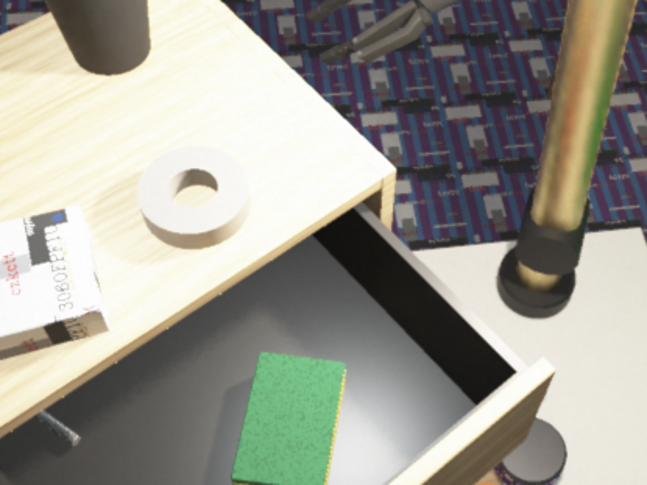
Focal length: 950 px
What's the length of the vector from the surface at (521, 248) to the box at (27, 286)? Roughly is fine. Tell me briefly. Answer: About 26 inches apart.
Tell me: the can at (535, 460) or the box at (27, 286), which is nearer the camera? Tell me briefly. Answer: Closer: the box
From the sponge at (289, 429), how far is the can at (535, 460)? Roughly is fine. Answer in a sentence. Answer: The distance is about 20 inches.
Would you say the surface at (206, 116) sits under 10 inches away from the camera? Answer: no
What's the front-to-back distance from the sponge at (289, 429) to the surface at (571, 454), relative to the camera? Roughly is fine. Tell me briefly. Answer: 18 inches farther.
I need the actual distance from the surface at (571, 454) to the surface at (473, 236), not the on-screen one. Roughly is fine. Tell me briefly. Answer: Around 47 inches, point to point.
